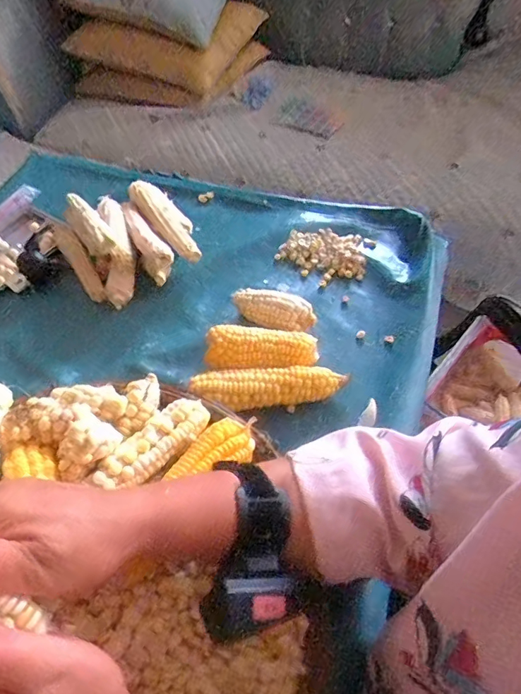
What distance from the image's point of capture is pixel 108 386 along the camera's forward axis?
1.455 feet

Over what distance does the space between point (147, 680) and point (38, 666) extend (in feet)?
0.348

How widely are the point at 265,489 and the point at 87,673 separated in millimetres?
135

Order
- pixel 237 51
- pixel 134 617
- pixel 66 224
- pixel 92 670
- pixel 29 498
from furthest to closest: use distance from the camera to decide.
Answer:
1. pixel 237 51
2. pixel 66 224
3. pixel 134 617
4. pixel 29 498
5. pixel 92 670

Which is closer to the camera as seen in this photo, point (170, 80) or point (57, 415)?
point (57, 415)

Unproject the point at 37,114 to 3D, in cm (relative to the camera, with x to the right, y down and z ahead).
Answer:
(-67.5, -70.5, 139.4)

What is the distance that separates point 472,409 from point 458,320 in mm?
432

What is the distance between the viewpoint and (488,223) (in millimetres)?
1118

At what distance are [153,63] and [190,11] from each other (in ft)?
0.610

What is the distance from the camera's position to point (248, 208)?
702 millimetres

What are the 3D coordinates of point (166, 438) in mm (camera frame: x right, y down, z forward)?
(-78, 76, 381)

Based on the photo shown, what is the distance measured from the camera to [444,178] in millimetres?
1395

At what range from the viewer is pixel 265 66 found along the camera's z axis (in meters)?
1.344

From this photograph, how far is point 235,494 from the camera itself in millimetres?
296

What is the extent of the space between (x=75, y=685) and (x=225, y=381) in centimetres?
27.8

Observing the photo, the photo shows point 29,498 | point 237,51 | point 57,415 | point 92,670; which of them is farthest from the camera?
point 237,51

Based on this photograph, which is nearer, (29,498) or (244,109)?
(29,498)

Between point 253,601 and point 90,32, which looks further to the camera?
point 90,32

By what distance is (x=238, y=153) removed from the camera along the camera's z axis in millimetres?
1258

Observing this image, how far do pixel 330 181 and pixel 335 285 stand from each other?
0.740m

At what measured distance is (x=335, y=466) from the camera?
319 millimetres

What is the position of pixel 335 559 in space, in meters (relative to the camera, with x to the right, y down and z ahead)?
(0.051, 0.144, 0.312)

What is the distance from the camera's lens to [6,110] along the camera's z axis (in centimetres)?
135.8
